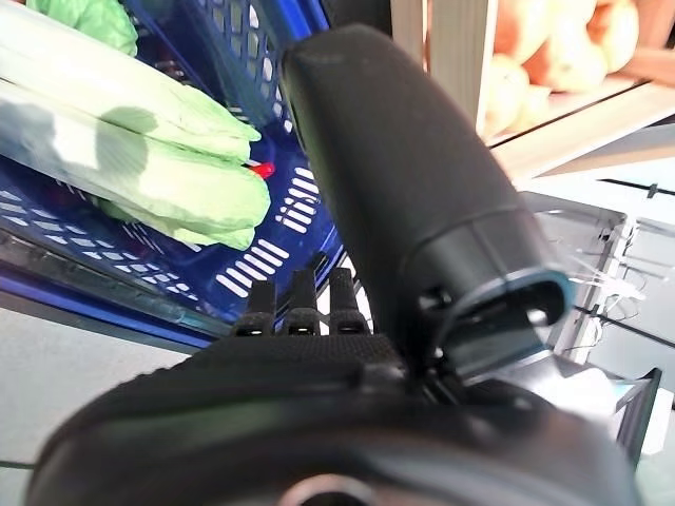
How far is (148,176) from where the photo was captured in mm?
342

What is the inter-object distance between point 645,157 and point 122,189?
635 millimetres

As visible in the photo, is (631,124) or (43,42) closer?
(43,42)

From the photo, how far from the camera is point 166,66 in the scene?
42.2 cm

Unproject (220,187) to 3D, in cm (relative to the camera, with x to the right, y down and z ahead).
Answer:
(-13.4, -7.0, 38.3)

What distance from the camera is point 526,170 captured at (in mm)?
330

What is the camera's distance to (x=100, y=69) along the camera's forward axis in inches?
12.26

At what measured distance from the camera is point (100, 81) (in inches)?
12.28

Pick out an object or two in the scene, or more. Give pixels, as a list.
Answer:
- cabbages [137,137]

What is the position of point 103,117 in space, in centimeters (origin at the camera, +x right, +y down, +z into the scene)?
(-23.4, -13.1, 32.7)

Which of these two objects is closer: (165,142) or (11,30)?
(11,30)

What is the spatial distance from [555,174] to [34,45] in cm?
56.4

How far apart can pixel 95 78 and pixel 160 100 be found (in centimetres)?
6.0

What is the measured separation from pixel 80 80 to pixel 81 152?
6.7 centimetres

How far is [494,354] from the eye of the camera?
0.203 ft

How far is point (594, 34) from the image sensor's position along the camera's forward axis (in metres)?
0.410

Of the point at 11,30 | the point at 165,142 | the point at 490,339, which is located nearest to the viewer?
the point at 490,339

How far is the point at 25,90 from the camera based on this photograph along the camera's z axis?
0.287 m
